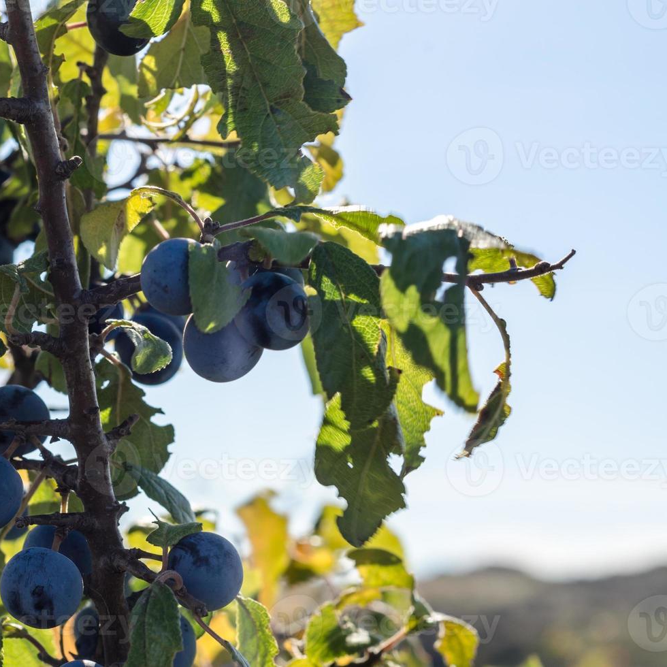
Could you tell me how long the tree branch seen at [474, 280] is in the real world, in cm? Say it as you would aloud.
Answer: ten centimetres
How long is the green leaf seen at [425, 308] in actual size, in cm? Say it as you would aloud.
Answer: three centimetres
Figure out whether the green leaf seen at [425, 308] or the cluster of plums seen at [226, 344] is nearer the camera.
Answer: the green leaf
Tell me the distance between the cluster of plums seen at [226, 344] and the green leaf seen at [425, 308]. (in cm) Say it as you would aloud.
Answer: six centimetres
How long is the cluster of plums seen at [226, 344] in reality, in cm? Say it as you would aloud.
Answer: four centimetres
